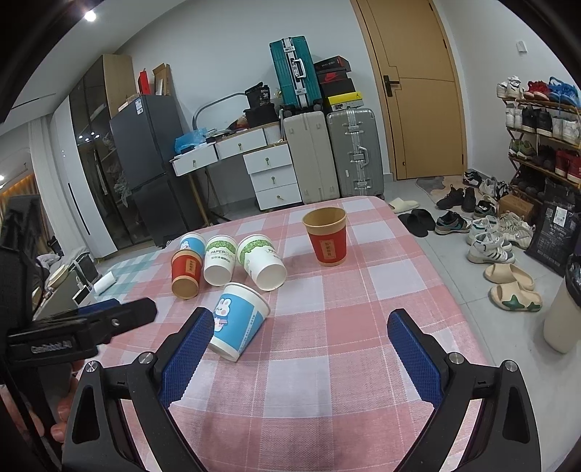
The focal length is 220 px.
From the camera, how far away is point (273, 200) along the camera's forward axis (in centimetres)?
175.0

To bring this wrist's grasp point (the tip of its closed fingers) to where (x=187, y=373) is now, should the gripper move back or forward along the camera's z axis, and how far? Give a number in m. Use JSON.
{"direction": "back", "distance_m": 0.052}

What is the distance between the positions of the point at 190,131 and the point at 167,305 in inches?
83.89

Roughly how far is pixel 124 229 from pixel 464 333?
2931 millimetres

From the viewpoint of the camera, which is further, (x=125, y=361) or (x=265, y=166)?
(x=265, y=166)

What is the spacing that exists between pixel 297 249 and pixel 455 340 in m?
0.334

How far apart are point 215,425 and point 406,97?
248.4cm

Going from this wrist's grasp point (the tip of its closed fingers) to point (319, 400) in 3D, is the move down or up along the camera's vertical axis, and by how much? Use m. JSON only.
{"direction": "down", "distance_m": 0.119}

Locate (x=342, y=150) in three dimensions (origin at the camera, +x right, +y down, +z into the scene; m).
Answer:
(0.311, -0.728, 1.478)

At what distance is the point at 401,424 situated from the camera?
0.146m

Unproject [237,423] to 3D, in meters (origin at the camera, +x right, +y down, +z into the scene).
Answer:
(-0.068, 0.187, 0.180)

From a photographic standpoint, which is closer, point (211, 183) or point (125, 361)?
point (125, 361)

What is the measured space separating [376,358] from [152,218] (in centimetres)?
223.3

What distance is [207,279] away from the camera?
39.0 cm

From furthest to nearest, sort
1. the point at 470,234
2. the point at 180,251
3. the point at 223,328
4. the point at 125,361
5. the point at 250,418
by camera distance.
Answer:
the point at 470,234
the point at 180,251
the point at 125,361
the point at 223,328
the point at 250,418

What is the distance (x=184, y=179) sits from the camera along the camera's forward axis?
6.001 ft

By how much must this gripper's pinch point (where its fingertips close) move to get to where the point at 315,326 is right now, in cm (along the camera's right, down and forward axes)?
(2.0, 6.3, 15.3)

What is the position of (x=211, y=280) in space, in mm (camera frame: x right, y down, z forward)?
(-166, 54, 392)

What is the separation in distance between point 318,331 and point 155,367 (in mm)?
234

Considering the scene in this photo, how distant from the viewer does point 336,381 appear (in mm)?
208

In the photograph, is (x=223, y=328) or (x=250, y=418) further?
(x=223, y=328)

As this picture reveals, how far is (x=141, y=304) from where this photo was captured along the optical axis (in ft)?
0.407

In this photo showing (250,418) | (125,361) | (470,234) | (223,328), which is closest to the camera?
(250,418)

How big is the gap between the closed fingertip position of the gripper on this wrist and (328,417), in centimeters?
13.9

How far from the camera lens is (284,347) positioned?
0.263m

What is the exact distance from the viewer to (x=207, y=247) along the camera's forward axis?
0.425m

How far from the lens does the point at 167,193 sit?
167.5 cm
